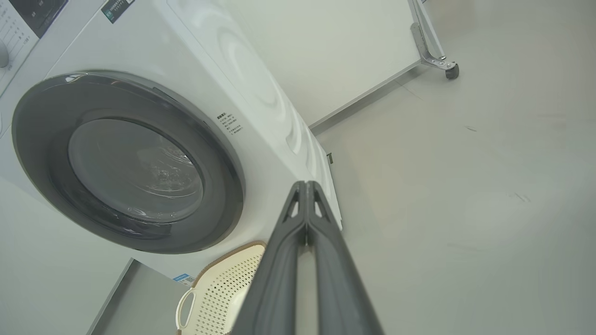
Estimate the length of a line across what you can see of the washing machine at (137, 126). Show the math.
Physical size ≈ 57.3 cm
Edge pixels: (75, 36), (225, 253)
Size in pixels = √((225 − 75)² + (253 − 36)²) = 264 px
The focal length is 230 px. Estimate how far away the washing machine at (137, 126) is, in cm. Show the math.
Distance = focal length × physical size ÷ size in pixels = 230 × 57.3 ÷ 264 = 49.9 cm
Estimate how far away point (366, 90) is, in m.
1.04
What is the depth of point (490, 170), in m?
0.56
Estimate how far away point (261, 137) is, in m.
0.47
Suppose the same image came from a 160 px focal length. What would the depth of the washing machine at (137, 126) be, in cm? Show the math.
Distance = focal length × physical size ÷ size in pixels = 160 × 57.3 ÷ 264 = 34.7 cm
